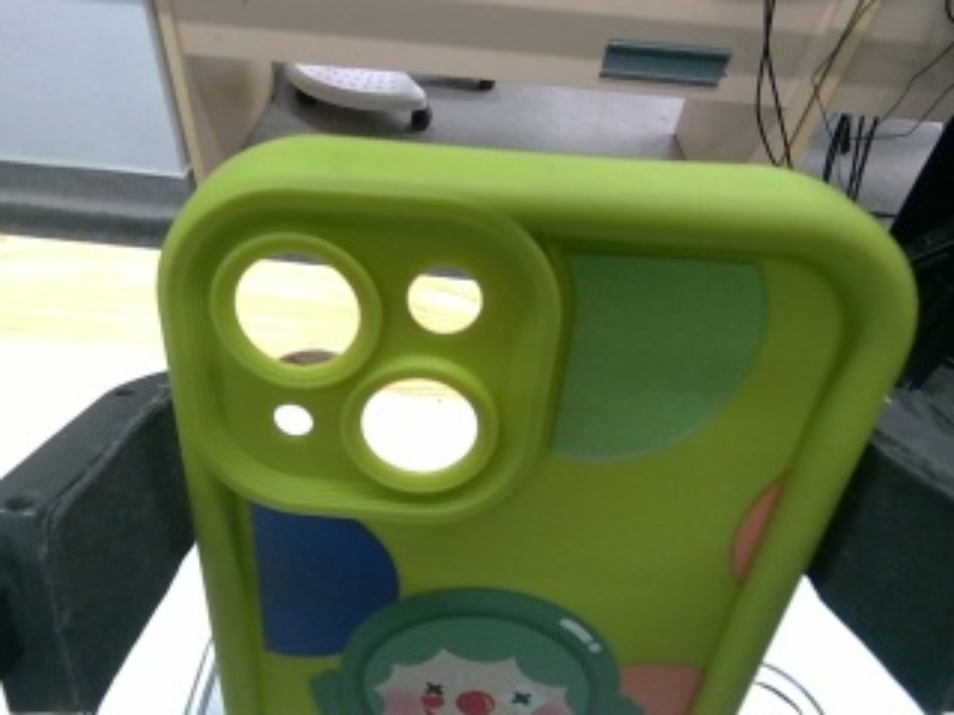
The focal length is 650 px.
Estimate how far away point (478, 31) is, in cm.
114.0
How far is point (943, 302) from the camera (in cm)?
100.7
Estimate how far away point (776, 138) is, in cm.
121.7
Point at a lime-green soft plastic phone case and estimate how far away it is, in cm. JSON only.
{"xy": [550, 573], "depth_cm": 7.1}
